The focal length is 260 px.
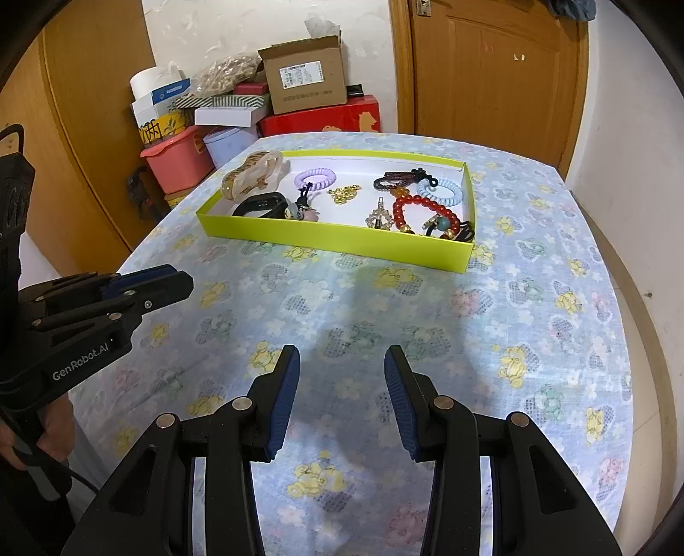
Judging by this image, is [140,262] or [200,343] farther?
[140,262]

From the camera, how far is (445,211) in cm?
23.4

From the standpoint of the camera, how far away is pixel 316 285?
20.8cm

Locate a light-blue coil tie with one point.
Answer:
(442,190)

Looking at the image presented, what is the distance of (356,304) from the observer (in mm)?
193

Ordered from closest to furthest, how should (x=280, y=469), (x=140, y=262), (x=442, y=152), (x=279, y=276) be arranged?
1. (x=280, y=469)
2. (x=279, y=276)
3. (x=140, y=262)
4. (x=442, y=152)

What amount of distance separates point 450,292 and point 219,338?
0.181 metres

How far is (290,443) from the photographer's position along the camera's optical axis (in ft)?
0.443

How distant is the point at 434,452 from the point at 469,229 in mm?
174

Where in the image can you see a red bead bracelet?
[421, 210]

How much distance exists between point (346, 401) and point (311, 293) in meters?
0.089

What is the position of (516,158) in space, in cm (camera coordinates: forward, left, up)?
(33.1, -29.6, 21.8)

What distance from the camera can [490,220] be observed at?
23.7cm

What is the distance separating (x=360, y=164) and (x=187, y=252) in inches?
9.20

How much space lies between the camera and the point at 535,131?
0.750m

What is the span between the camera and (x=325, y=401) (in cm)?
15.1

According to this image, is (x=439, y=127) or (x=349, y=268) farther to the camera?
(x=439, y=127)

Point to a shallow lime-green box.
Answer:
(333, 238)

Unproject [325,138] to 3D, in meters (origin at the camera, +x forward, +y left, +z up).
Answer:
(0.422, 0.027, 0.268)

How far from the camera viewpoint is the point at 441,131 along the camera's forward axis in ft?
2.766
